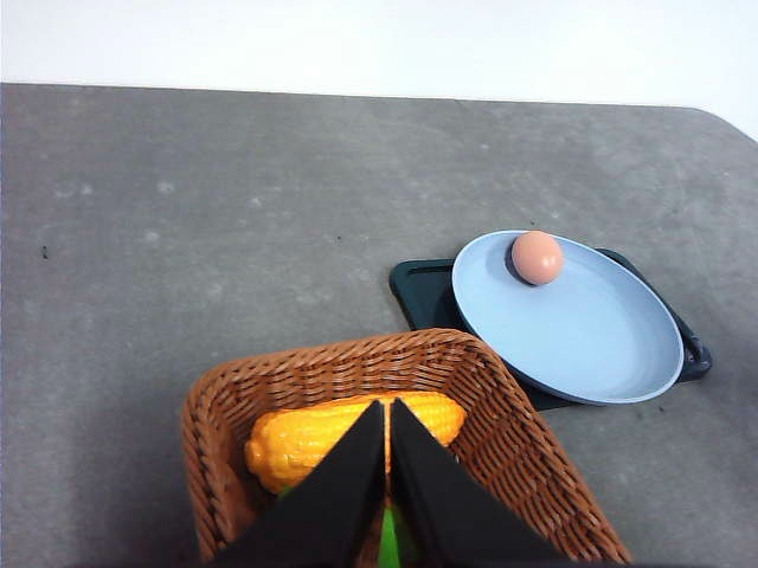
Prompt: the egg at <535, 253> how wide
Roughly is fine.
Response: approx. 5 centimeters

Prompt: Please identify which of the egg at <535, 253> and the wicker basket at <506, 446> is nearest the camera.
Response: the wicker basket

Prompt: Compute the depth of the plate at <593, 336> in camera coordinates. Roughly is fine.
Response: approx. 49 centimeters

